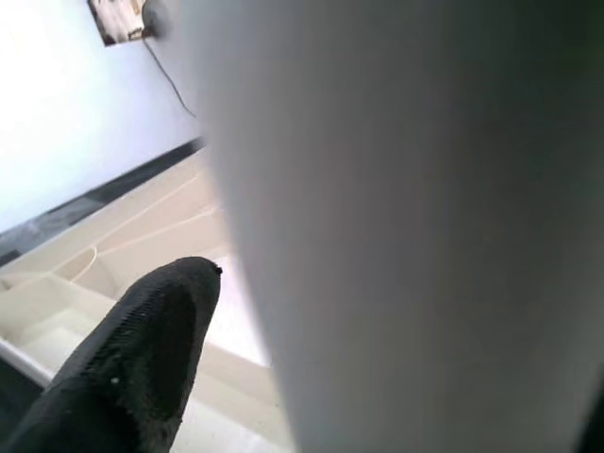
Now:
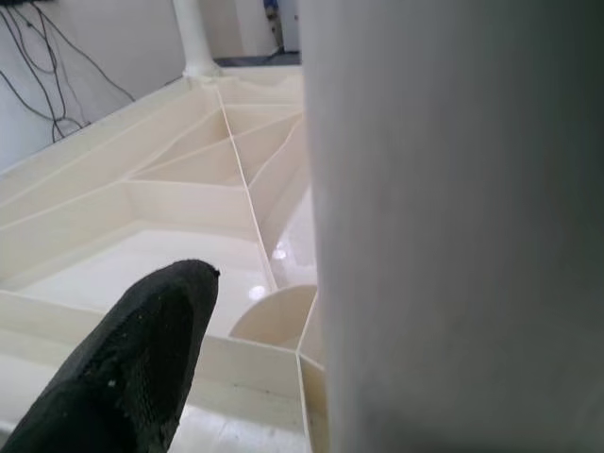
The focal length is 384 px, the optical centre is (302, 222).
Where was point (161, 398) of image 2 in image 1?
on the gripper
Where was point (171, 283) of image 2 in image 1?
on the gripper
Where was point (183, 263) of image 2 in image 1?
on the gripper
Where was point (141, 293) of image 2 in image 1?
on the gripper
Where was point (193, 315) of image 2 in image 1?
on the gripper
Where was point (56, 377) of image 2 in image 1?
on the gripper
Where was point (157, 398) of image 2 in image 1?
on the gripper
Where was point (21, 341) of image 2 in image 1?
hidden
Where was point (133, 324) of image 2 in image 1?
on the gripper
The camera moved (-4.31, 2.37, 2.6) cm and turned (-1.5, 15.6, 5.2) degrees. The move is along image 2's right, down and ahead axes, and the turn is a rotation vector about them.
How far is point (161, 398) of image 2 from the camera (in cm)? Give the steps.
Same point in image 1: it moves with the camera, so can't triangulate
Depth ≈ 7.0 cm
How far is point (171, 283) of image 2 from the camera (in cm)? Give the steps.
Same point in image 1: it moves with the camera, so can't triangulate
Depth ≈ 8.0 cm
